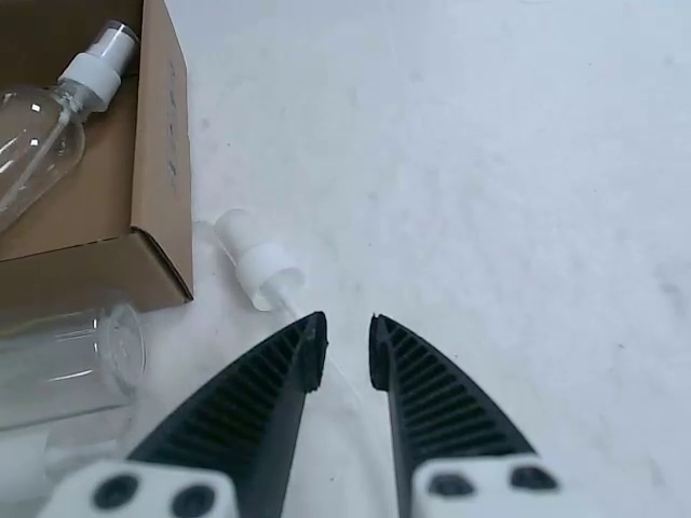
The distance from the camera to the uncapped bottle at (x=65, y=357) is 7.0in.
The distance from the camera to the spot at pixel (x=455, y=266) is 8.4in.
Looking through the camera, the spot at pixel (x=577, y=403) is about 7.2in away.
